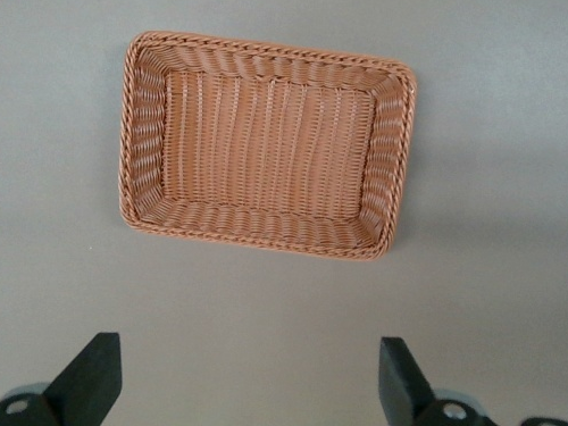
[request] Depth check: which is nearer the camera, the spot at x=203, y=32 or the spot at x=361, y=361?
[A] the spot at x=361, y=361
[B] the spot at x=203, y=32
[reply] B
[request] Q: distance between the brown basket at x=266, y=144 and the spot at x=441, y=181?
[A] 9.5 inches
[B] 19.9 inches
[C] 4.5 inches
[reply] A
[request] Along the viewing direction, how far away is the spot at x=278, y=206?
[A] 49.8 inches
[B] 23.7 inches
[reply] B
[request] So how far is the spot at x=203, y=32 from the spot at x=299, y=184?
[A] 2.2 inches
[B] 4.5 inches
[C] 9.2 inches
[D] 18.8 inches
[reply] C
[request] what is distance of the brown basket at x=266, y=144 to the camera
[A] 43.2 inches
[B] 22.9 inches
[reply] B
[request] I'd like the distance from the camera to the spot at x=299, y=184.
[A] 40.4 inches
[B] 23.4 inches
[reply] B
